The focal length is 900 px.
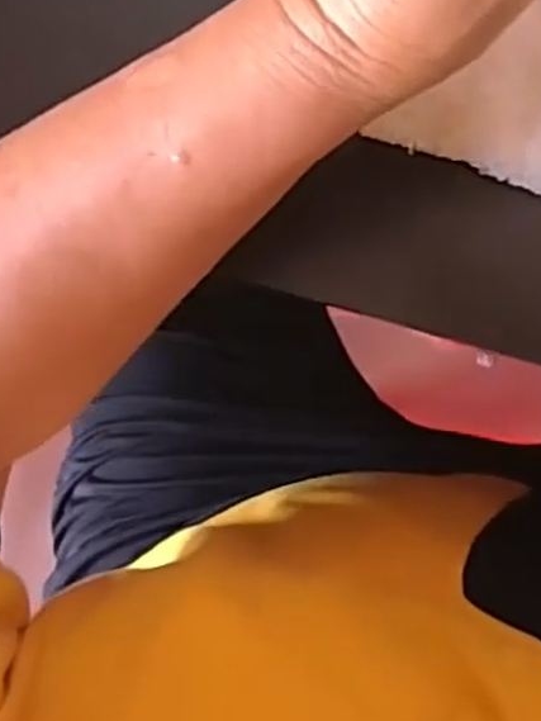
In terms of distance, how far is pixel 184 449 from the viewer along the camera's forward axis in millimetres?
536

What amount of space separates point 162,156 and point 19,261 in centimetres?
5.1

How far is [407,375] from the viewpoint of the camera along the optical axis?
68.2 cm

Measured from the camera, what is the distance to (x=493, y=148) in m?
0.292

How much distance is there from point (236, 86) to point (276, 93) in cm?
1.1

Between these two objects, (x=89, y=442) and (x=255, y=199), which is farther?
(x=89, y=442)

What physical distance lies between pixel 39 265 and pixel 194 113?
62mm

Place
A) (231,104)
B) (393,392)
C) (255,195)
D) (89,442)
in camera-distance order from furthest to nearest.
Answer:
(393,392) → (89,442) → (255,195) → (231,104)

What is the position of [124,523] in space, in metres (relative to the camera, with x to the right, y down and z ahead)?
(-0.081, 0.091, 0.520)

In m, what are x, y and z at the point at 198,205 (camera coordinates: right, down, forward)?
(-0.019, -0.042, 0.243)

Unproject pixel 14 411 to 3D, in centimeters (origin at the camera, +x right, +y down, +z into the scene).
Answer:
(-8.0, 1.6, 29.3)

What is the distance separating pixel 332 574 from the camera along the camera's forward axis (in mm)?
287

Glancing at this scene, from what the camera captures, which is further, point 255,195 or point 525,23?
point 525,23

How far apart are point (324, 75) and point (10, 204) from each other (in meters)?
0.097

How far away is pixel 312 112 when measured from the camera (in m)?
0.222

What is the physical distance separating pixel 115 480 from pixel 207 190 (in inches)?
12.56

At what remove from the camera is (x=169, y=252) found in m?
0.259

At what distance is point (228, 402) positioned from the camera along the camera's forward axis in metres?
0.550

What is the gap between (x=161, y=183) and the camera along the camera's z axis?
239mm

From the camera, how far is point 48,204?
0.823ft

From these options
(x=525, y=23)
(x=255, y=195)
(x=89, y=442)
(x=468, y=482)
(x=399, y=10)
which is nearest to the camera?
(x=399, y=10)

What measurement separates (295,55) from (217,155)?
0.033 m

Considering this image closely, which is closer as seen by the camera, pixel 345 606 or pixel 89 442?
pixel 345 606
